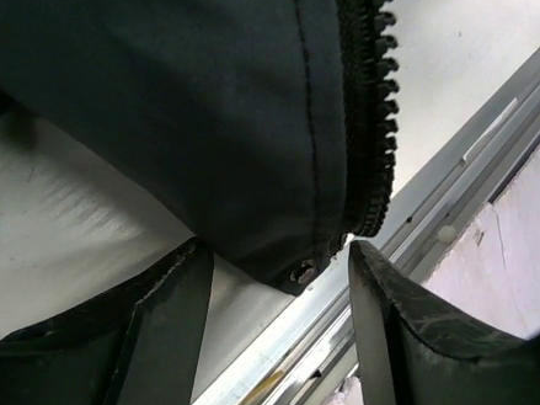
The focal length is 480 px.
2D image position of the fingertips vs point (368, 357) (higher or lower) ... higher
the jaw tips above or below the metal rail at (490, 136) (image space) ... below
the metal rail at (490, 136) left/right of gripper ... right
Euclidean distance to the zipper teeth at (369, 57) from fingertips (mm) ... 87
